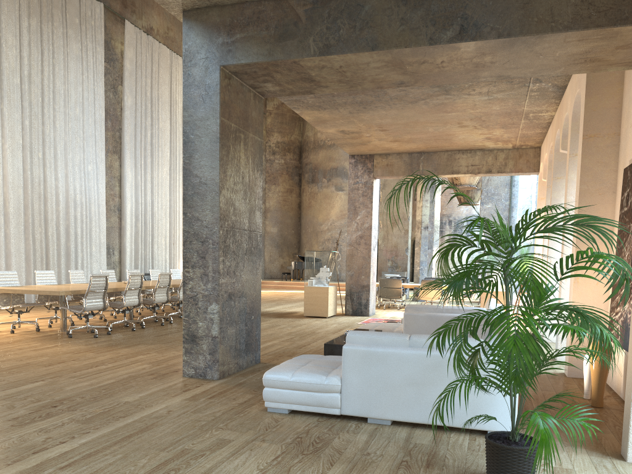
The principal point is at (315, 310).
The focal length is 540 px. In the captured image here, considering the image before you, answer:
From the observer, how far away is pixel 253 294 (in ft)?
21.6

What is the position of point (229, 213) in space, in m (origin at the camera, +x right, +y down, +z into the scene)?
(-0.94, -1.06, 5.89)

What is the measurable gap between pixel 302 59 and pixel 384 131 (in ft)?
18.1

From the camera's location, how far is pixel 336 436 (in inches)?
159

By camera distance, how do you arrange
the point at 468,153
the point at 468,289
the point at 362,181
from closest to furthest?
the point at 468,289 → the point at 468,153 → the point at 362,181

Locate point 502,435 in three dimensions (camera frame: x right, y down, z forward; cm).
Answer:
(113, 76, 328)

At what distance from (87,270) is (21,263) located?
2.36 meters

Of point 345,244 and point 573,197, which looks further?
point 345,244

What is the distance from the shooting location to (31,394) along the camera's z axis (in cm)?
505

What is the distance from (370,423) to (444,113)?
22.0 ft

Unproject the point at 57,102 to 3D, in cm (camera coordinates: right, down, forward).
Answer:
(-686, -551, 1440)

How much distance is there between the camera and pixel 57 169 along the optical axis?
571 inches

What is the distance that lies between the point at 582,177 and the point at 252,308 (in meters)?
4.11

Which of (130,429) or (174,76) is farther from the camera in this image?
(174,76)

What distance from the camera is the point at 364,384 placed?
4.35 m

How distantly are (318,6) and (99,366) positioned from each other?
4573 mm

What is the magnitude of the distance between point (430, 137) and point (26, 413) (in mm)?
9185

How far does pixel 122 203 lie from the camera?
1729 cm

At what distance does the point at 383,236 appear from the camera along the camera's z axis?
19854 mm

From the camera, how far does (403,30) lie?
497 cm

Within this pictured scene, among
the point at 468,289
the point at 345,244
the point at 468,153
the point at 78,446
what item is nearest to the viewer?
the point at 468,289

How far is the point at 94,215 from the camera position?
1594cm

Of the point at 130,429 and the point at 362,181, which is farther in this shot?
the point at 362,181
